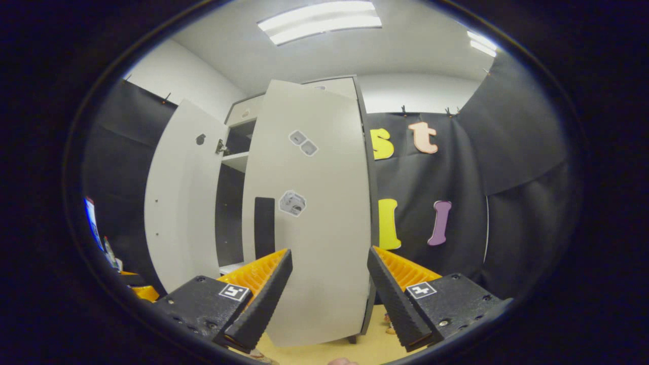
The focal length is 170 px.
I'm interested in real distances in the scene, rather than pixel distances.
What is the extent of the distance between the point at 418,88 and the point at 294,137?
174.6 cm

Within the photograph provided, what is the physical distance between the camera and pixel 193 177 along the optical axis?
1.228ft

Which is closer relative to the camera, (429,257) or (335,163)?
(335,163)

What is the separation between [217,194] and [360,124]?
0.53m

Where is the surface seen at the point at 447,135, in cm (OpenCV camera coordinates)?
(81.8, -39.2, 80.4)

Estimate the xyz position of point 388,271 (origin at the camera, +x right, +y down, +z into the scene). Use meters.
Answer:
(0.047, 0.071, 0.097)

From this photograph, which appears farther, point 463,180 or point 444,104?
point 444,104

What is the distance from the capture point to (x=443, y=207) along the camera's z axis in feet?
2.38

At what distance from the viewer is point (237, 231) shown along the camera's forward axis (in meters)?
0.57

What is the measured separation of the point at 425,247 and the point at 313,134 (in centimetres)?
85.7

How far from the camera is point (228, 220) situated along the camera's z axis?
0.53 metres

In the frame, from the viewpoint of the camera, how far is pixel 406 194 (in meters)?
0.79

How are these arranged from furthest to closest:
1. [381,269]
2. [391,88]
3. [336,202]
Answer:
[391,88]
[336,202]
[381,269]

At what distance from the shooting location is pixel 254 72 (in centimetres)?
140.1

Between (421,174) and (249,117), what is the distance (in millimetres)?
890

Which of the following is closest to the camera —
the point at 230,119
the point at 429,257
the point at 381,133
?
the point at 230,119

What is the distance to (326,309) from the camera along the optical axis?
26.3 centimetres

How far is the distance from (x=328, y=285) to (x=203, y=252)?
1.370 ft

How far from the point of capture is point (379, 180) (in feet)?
2.80

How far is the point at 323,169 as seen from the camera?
328 millimetres

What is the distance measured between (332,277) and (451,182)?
88.4 centimetres

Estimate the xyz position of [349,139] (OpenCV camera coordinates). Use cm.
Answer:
(5.6, -12.5, 36.1)

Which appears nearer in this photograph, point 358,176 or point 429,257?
point 358,176
